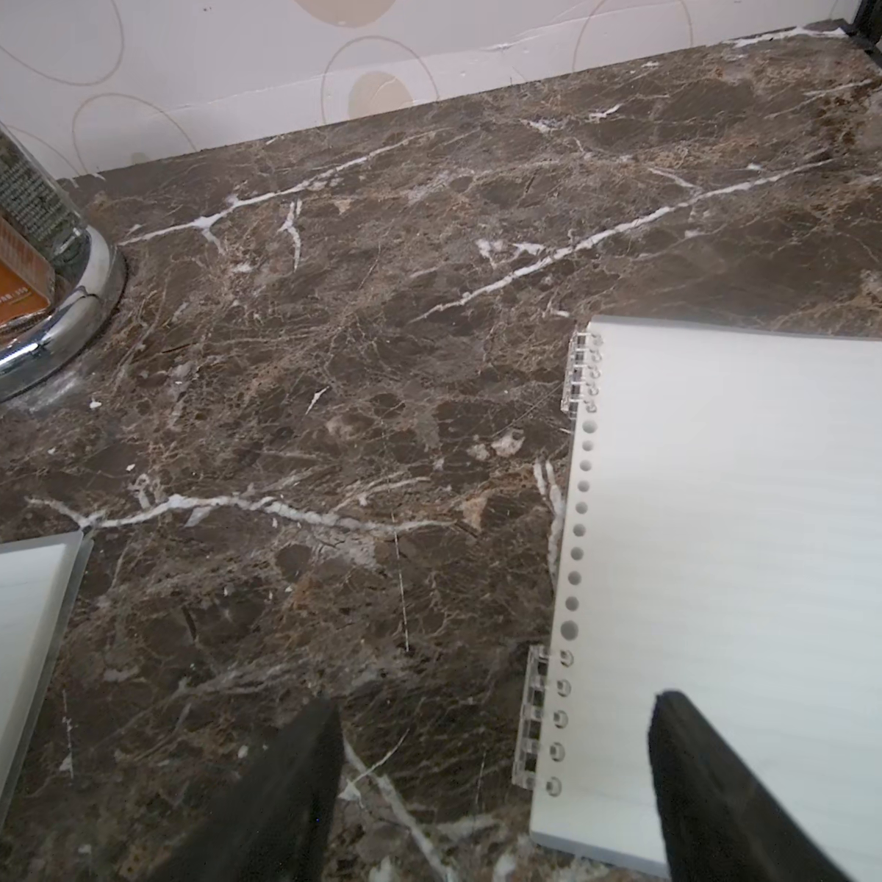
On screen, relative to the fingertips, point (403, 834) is lower.
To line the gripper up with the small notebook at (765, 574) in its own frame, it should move 10.5cm right and 4.3cm down.
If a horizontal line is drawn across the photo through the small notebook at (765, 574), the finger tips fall below it.
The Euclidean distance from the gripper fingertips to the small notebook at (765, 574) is 14.4cm.
